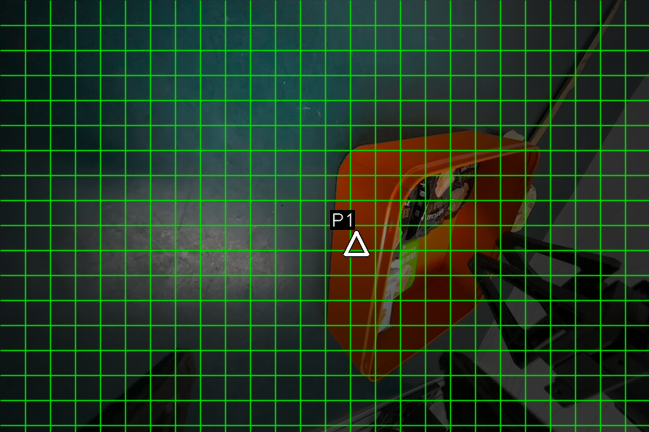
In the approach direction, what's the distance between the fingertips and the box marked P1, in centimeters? 9.5
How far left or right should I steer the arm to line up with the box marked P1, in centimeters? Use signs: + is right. 2.6
